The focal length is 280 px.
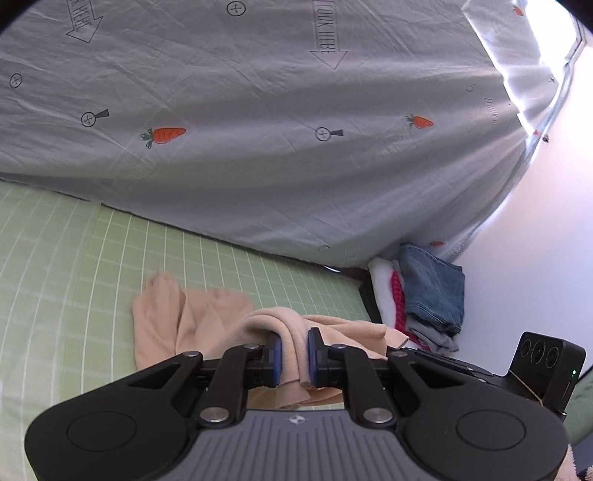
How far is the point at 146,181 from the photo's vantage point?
0.415 meters

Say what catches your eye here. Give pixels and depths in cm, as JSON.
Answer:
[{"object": "beige garment", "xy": [193, 322], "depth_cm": 36.5}, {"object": "green checked bed cover", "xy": [74, 266], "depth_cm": 30.5}]

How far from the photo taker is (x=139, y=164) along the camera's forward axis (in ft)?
1.253

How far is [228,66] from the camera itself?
0.336m

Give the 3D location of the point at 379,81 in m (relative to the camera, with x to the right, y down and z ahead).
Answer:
(0.154, -0.340, 0.404)

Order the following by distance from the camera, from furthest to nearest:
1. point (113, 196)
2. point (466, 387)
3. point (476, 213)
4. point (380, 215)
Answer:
point (476, 213) → point (380, 215) → point (113, 196) → point (466, 387)

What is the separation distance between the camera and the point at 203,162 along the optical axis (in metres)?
0.429

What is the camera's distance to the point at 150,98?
12.87 inches

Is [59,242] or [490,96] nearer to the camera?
[59,242]

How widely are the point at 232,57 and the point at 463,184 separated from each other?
0.626 metres

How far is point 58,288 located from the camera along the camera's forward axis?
26.7cm

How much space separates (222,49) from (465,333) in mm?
968

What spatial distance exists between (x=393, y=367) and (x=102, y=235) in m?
0.466

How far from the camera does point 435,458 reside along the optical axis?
0.133 ft

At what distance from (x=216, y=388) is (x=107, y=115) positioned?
45.9cm

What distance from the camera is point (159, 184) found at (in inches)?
16.98

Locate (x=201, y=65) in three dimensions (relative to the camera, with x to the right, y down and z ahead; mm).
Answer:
(-143, -310, 322)

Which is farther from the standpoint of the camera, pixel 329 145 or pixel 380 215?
pixel 380 215
